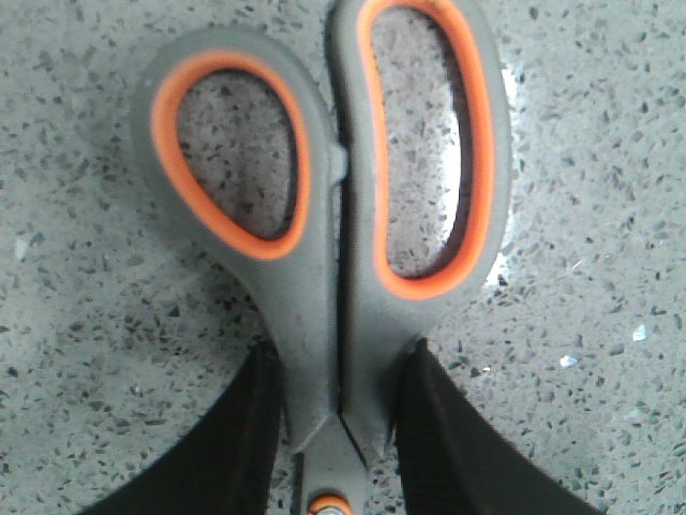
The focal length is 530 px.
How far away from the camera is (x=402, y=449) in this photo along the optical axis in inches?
4.06

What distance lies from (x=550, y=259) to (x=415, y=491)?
6.2 cm

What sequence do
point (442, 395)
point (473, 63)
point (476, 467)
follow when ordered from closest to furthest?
point (476, 467) → point (442, 395) → point (473, 63)

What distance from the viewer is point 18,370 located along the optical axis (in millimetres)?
127

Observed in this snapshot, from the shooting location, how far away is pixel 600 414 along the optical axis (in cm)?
13.0

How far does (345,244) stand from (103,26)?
0.232 feet

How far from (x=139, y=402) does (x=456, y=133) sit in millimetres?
98

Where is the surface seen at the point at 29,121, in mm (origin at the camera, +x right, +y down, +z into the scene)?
(-70, -25, 119)

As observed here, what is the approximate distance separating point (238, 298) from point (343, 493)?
5.1cm

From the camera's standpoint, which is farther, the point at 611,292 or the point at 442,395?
the point at 611,292

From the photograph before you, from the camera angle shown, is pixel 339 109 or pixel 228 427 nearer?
pixel 228 427

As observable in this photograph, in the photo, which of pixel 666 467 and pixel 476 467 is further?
pixel 666 467

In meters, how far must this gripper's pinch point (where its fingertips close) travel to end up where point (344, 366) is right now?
0.004

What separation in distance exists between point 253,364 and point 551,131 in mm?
82

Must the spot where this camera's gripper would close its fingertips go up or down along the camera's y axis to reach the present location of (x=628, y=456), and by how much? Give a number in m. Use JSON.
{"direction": "down", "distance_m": 0.021}

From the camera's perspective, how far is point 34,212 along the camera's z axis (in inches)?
4.79

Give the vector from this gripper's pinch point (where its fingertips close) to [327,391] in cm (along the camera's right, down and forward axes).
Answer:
(-0.3, 0.1, 0.1)

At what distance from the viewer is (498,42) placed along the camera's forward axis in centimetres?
11.6

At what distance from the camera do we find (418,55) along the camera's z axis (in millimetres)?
117

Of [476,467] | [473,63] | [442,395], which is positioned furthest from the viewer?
[473,63]

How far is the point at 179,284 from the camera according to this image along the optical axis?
0.124 m

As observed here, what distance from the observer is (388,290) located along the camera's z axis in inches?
4.50

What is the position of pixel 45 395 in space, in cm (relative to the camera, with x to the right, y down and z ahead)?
(-7.2, 3.8, 12.8)

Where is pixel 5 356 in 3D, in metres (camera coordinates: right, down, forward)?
(-0.080, 0.029, 0.127)

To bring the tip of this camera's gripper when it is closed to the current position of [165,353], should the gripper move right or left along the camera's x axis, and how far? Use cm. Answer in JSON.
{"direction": "left", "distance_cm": 4.2}

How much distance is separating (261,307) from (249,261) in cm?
1.1

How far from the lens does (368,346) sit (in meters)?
0.116
